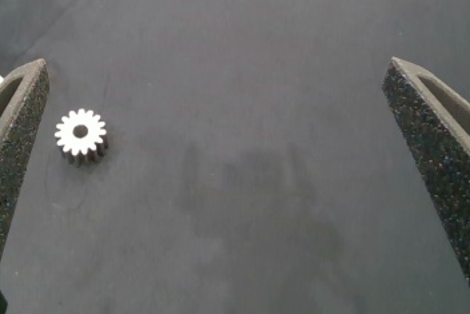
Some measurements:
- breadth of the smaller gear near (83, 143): 49mm
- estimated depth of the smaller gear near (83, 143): 433mm
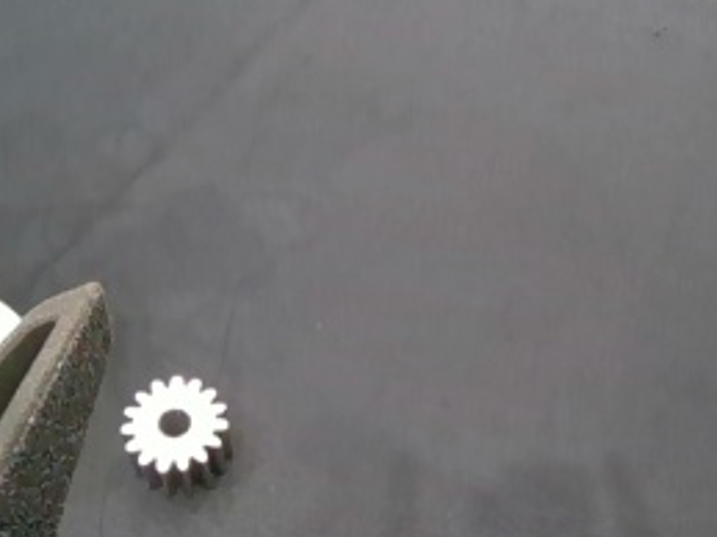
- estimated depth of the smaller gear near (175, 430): 447mm
